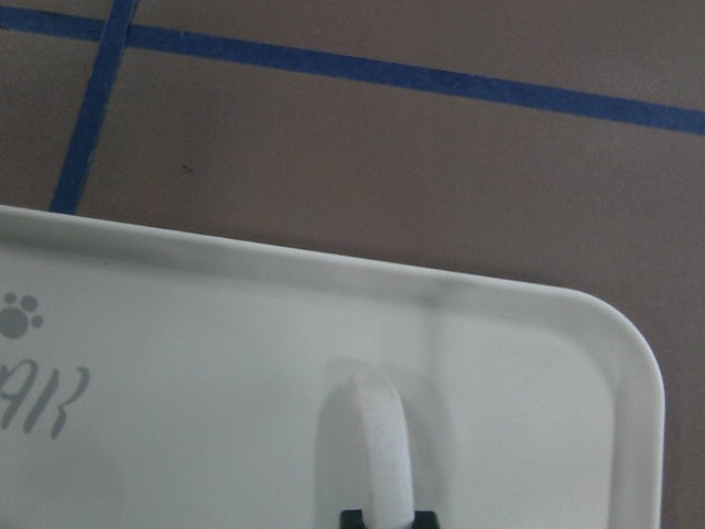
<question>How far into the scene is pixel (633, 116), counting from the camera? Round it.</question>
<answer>Depth: 0.20 m.</answer>
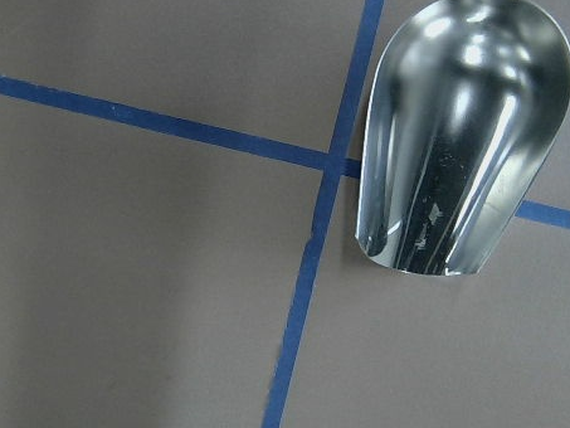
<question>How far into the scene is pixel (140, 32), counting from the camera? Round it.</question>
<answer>Depth: 0.32 m.</answer>
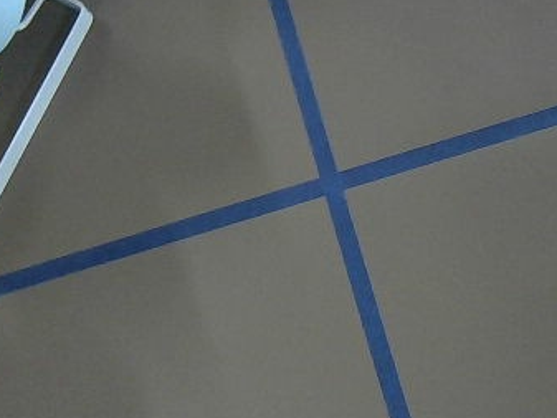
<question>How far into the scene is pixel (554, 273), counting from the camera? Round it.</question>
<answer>Depth: 0.39 m.</answer>
